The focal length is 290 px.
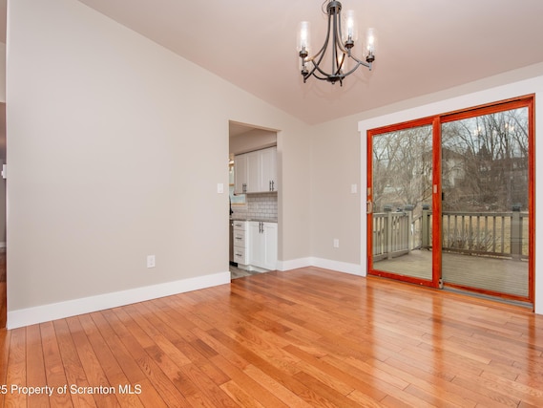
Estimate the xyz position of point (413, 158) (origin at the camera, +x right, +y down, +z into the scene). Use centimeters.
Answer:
(181, -58, 366)

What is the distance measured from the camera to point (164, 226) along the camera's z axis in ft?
10.9

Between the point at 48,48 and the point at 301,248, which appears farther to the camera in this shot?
the point at 301,248

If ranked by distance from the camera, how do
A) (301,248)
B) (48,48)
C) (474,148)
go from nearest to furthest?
(48,48) → (474,148) → (301,248)

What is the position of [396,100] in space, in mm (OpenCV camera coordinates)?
(1607, -1322, 3697)

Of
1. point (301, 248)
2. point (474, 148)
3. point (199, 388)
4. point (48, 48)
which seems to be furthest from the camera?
point (301, 248)

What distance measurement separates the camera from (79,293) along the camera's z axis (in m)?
2.81

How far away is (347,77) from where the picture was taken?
336cm

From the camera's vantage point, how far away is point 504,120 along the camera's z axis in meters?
2.94

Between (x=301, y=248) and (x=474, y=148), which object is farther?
(x=301, y=248)

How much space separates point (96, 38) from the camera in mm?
2916

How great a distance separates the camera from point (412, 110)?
3.58m

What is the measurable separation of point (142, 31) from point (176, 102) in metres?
0.76

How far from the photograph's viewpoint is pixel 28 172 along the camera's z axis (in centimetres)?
259

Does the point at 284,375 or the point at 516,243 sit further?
the point at 516,243

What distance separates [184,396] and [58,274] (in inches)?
75.3

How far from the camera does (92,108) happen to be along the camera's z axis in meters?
2.90

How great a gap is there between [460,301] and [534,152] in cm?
162

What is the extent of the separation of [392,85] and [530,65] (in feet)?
4.04

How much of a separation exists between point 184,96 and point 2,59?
6.99ft

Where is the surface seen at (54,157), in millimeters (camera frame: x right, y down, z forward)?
(-1981, -428, 2711)

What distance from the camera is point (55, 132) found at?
8.89ft

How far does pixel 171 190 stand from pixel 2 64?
2.44 meters
